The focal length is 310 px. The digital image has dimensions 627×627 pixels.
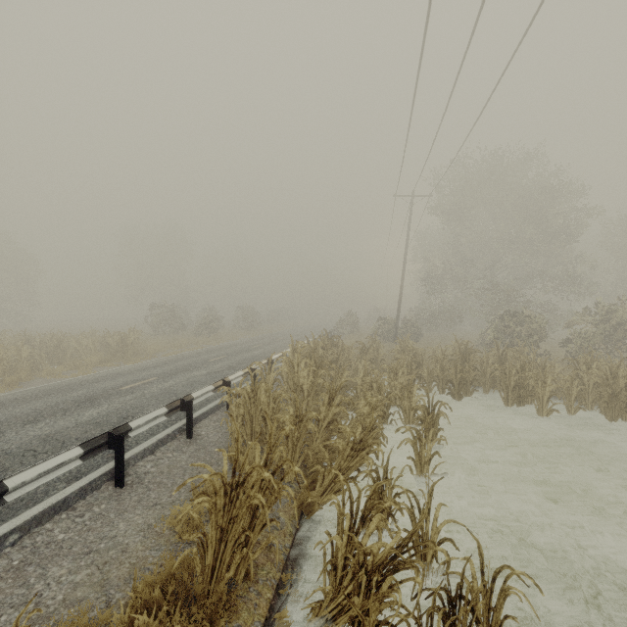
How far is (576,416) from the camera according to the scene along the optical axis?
32.9 feet

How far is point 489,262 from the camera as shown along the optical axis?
103 ft

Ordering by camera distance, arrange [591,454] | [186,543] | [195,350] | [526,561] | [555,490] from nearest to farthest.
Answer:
[186,543], [526,561], [555,490], [591,454], [195,350]

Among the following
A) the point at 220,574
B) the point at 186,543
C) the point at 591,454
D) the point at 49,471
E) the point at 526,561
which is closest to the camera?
the point at 220,574

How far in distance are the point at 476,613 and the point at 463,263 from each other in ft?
93.8

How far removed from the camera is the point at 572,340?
16.3 m

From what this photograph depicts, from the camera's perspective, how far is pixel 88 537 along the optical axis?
414 centimetres

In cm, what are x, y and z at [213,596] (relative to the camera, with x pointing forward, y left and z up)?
(295, 94, -266)

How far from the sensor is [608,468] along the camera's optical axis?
733 centimetres

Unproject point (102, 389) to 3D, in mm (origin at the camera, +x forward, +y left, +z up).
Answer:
(10523, 7087, -2549)

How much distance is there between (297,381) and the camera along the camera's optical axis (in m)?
8.55

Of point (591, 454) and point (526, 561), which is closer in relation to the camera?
point (526, 561)

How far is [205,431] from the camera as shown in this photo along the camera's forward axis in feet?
25.1

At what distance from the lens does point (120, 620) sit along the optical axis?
2.81 metres

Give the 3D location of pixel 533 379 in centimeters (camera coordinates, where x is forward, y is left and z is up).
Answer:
(1062, -745, -224)

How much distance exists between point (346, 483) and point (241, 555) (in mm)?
1270

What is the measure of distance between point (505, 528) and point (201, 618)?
5.15 m

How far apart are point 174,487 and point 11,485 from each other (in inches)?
85.0

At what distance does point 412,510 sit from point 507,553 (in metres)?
2.25

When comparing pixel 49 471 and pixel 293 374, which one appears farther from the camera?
pixel 293 374

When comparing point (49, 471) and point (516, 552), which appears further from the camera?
point (516, 552)

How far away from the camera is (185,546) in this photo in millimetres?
3998
